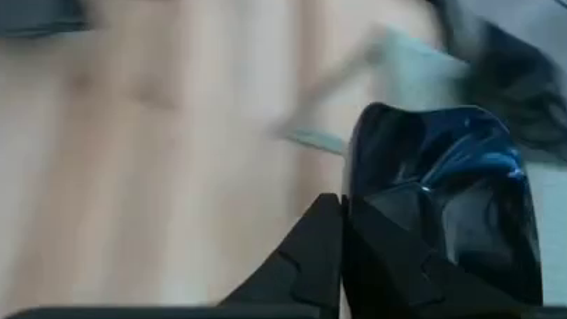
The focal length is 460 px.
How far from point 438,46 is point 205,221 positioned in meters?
0.402

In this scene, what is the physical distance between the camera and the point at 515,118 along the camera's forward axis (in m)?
0.270

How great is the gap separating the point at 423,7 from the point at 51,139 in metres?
0.484

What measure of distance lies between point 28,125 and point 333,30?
0.303 metres

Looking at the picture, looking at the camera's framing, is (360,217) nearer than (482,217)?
Yes

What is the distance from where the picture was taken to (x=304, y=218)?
0.092 metres

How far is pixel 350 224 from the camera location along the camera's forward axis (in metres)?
0.089

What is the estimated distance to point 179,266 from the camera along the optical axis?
290 millimetres

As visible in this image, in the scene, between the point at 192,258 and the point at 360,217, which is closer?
the point at 360,217

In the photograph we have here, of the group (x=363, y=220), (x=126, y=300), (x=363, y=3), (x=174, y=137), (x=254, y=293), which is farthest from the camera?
(x=363, y=3)

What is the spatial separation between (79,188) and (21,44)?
0.347ft

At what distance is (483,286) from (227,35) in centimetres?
35.8

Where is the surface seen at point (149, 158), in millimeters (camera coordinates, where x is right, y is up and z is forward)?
(-90, 1, 309)

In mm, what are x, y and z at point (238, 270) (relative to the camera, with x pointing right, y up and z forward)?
(-30, -74, 308)

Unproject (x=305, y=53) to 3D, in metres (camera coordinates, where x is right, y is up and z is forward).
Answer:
(0.022, 0.102, 0.430)

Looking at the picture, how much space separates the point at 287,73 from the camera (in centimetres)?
40.8

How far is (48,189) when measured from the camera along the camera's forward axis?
0.269m

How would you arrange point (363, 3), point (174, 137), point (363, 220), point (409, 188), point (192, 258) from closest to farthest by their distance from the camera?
point (363, 220)
point (409, 188)
point (192, 258)
point (174, 137)
point (363, 3)

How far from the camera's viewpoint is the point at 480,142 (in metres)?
0.138

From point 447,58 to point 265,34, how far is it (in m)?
0.181

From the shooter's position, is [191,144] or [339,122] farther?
[339,122]

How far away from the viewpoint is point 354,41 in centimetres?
47.7

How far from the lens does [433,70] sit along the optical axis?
278 millimetres
